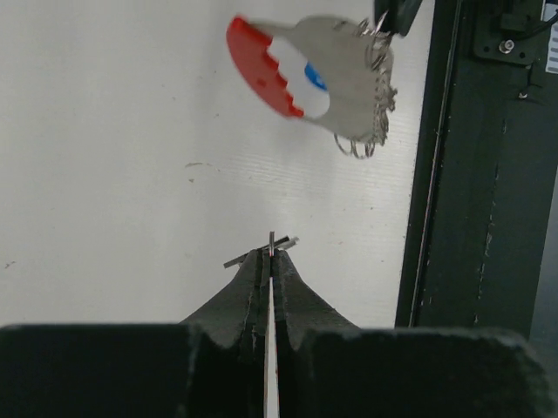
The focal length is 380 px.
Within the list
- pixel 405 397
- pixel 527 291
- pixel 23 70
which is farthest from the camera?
pixel 527 291

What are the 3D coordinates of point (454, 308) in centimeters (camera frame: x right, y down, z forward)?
(19.2, 10.9, 41.4)

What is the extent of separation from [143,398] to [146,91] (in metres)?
0.404

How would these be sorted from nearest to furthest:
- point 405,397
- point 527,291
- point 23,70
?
point 405,397 < point 23,70 < point 527,291

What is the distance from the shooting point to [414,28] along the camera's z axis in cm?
40.1

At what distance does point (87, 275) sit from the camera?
0.390 m

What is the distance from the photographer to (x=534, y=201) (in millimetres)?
415

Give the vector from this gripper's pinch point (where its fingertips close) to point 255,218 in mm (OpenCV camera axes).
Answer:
(-22, -10, 249)

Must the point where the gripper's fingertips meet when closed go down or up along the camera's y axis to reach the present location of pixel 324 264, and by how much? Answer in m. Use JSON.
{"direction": "down", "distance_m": 0.039}

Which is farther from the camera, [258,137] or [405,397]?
[258,137]

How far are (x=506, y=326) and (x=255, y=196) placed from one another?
12.37 inches

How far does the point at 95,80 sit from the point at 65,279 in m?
0.209

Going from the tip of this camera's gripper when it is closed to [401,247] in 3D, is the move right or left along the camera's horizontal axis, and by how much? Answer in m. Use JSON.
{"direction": "right", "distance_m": 0.134}

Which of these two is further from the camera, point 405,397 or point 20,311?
point 20,311

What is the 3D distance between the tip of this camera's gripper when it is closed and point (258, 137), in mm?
265

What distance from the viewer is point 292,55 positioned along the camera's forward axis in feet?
1.290

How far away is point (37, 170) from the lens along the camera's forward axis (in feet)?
1.261

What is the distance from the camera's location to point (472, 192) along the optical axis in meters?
0.412

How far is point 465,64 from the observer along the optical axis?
1.337ft

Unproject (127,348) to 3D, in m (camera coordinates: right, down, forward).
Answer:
(-0.013, 0.012, 0.032)

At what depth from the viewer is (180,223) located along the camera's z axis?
1.293 ft

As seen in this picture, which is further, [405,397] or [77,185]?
[77,185]

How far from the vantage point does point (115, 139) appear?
0.388 m

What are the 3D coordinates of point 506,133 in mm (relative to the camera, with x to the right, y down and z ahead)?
(247, -82, 411)

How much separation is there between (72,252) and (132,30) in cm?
23.8

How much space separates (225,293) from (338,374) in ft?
0.225

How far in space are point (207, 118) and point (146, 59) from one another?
0.087 m
